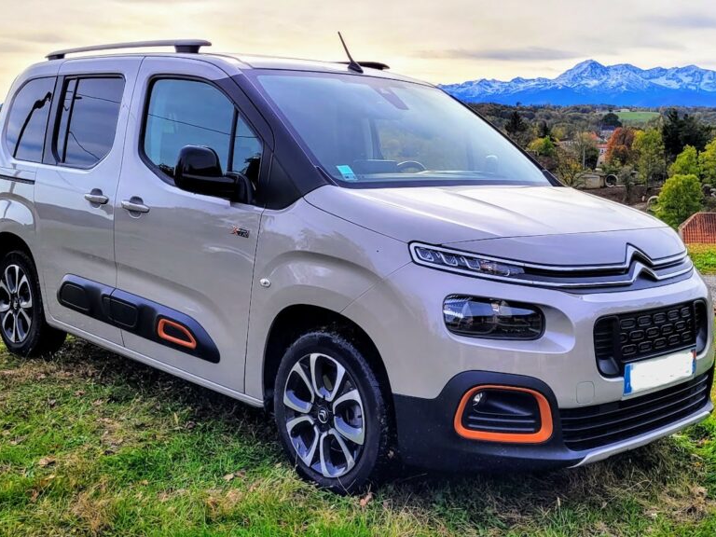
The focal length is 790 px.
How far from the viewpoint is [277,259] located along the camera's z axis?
3.54 m

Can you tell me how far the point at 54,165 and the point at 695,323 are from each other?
3.93 metres

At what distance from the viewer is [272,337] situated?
145 inches

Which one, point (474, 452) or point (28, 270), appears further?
point (28, 270)

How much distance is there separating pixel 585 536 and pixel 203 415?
2.25m

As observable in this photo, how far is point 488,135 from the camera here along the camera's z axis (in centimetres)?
478

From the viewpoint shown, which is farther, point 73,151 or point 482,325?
point 73,151

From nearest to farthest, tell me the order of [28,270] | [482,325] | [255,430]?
1. [482,325]
2. [255,430]
3. [28,270]

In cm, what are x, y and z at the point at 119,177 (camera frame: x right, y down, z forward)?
(-135, -52, 446)

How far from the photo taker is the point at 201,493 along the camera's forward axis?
3.45 m

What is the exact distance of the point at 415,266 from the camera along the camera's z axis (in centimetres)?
305

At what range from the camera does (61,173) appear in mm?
4969

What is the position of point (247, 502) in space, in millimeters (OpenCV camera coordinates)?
(-468, 992, 3329)

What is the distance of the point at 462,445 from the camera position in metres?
3.06

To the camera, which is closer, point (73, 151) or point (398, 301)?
point (398, 301)

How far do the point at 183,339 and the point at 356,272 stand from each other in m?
1.31

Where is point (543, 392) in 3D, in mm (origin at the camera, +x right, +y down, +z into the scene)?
(699, 470, 2979)

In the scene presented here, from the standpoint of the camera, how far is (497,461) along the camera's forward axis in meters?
3.07

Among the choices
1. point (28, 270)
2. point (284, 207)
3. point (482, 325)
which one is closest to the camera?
point (482, 325)

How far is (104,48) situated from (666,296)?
375cm

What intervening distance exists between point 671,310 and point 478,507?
46.3 inches

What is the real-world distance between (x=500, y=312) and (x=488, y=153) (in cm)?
177

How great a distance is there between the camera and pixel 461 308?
298 cm
